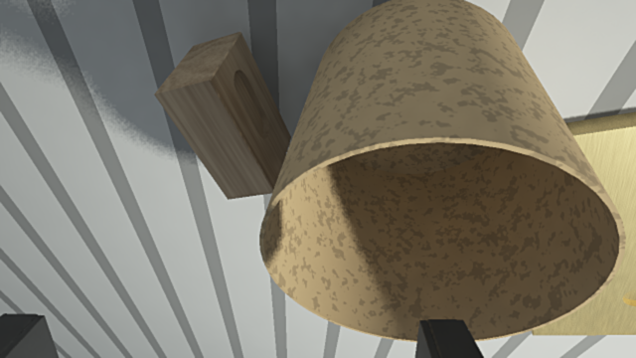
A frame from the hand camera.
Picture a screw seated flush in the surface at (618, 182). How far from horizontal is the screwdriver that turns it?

approximately 90°

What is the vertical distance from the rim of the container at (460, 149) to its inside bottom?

approximately 4 inches

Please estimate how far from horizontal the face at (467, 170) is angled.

approximately 88°

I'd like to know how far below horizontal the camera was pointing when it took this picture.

approximately 45°

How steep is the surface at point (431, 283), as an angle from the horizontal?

approximately 88°

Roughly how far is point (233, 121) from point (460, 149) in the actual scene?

approximately 5 inches

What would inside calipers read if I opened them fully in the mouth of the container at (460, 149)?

approximately 4 inches

